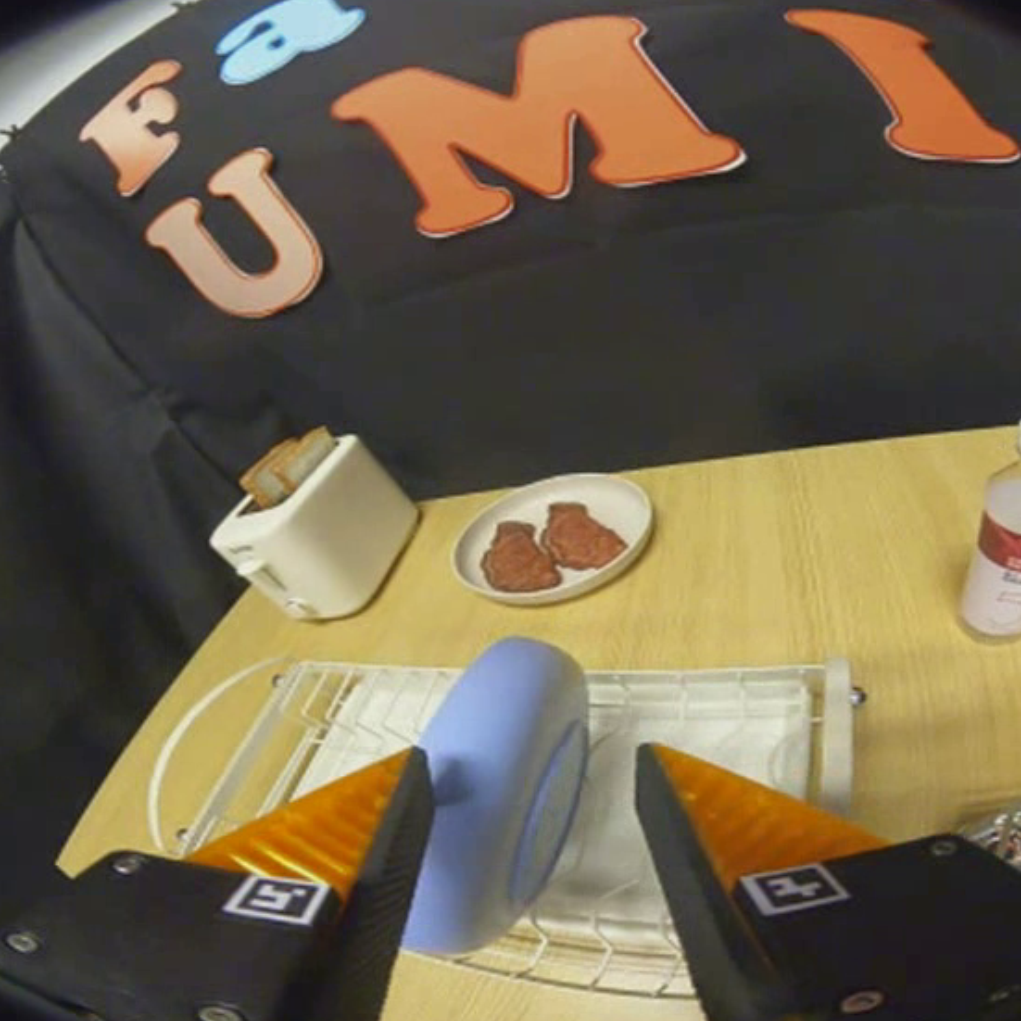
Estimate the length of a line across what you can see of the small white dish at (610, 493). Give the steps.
Real span: about 19.5 cm
Edge pixels: (455, 573), (651, 508)
Span in pixels = sqrt((651 - 455)^2 + (573 - 508)^2) = 206 px
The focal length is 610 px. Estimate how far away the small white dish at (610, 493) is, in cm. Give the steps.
Distance from the camera = focal length * real span / span in pixels = 610 * 19.5 / 206 = 57.7 cm
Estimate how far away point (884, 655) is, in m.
0.340
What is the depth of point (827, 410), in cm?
51.9
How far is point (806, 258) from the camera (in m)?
0.415
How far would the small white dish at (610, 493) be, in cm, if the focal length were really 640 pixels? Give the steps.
Distance from the camera = focal length * real span / span in pixels = 640 * 19.5 / 206 = 60.6 cm
